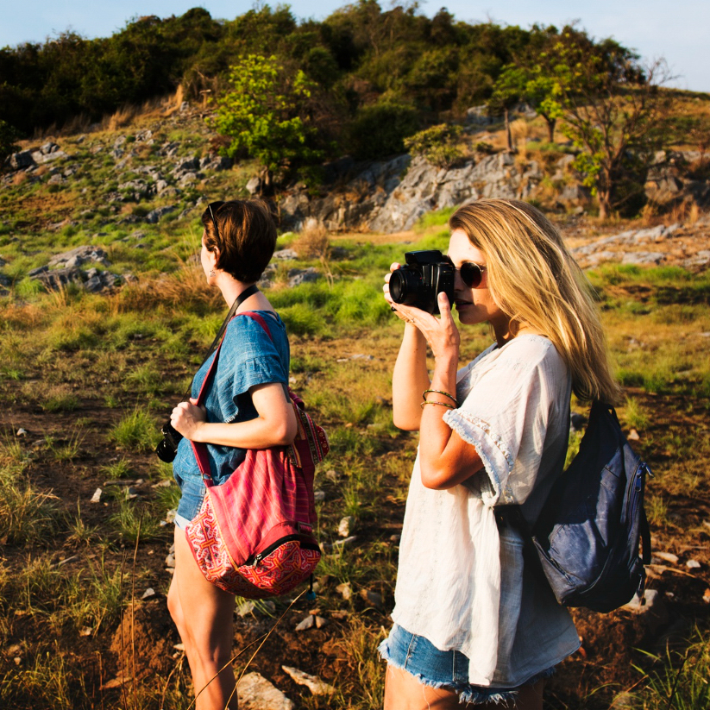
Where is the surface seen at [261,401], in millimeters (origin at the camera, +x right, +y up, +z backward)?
(-241, -119, -1565)

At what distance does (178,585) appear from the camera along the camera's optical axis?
1.77m

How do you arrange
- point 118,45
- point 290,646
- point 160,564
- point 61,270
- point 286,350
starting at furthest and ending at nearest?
point 118,45, point 61,270, point 160,564, point 290,646, point 286,350

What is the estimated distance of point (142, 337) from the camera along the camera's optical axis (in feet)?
25.4

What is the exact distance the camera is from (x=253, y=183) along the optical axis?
25.9 metres

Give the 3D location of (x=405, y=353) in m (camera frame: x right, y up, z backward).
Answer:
(0.13, 0.01, -1.59)

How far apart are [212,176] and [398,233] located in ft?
33.9

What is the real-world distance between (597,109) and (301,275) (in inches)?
478

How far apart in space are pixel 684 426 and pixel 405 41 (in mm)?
35216

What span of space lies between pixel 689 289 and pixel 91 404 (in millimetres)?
9170

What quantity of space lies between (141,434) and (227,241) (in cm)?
337

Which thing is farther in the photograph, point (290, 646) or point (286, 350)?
point (290, 646)

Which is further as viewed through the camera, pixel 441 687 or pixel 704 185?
pixel 704 185

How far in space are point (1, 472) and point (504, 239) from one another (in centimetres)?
357

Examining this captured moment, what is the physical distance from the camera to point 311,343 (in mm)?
7764

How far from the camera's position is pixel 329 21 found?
37.3 meters

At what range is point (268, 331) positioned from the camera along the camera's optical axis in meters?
1.67

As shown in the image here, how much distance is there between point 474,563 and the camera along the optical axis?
1.34 m

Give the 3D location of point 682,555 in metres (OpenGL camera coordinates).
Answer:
(1.75, -1.07, -3.37)

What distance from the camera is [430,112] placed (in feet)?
93.8

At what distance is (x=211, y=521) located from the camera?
62.2 inches

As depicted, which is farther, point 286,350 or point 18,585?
point 18,585

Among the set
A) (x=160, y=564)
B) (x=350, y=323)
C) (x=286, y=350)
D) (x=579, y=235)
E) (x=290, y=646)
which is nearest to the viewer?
(x=286, y=350)
